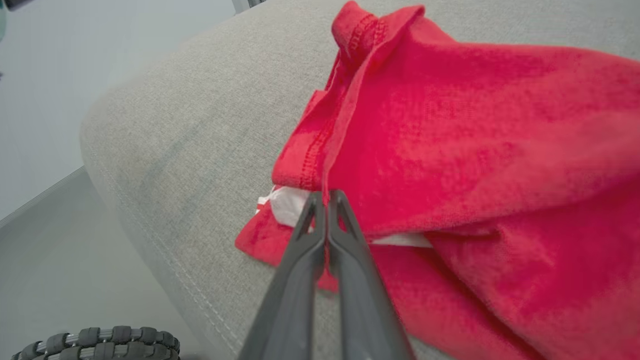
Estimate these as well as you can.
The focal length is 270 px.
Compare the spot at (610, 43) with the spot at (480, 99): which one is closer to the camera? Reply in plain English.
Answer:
Of the spot at (480, 99) and the spot at (610, 43), the one nearer the lens is the spot at (480, 99).
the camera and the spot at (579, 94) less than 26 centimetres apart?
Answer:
yes
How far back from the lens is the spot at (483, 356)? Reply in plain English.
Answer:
The spot at (483, 356) lies at roughly 10.3 centimetres from the camera.
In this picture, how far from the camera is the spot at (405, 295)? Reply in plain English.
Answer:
The z-distance from the camera to the spot at (405, 295) is 12.0 centimetres.
